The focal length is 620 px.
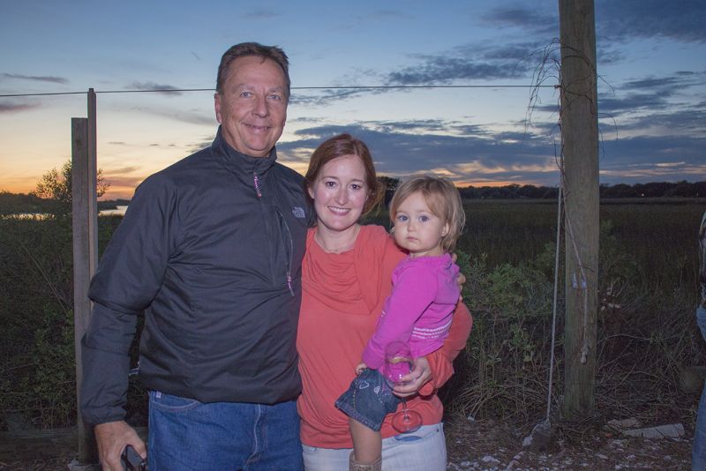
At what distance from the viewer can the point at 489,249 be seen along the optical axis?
1448cm

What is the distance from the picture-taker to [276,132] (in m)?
2.40

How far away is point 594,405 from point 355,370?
10.3 ft

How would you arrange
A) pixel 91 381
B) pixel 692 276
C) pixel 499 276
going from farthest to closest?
1. pixel 692 276
2. pixel 499 276
3. pixel 91 381

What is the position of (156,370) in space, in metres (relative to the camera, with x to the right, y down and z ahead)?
(-0.68, 0.47, 2.15)

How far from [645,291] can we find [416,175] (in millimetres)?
6093

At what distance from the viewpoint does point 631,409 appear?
5.32 meters

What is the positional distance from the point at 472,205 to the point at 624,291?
24.4m

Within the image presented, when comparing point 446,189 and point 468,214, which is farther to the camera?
point 468,214

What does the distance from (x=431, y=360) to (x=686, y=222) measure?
2167 centimetres

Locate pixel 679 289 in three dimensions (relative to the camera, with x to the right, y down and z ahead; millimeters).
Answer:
(3836, 638, 7270)

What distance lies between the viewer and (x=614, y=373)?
18.7 ft

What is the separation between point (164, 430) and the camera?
2146 mm

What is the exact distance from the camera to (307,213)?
8.25 feet

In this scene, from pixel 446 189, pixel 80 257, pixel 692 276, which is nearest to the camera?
pixel 446 189

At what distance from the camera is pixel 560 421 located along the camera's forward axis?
468 centimetres

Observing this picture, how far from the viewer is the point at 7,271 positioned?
5.91 meters

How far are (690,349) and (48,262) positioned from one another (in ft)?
20.5

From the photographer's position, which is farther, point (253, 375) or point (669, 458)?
point (669, 458)

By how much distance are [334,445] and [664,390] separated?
4.59 meters

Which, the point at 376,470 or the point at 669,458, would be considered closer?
the point at 376,470

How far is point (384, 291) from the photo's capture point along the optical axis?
92.7 inches

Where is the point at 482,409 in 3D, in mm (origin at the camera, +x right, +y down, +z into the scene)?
(1139, 1536, 5445)
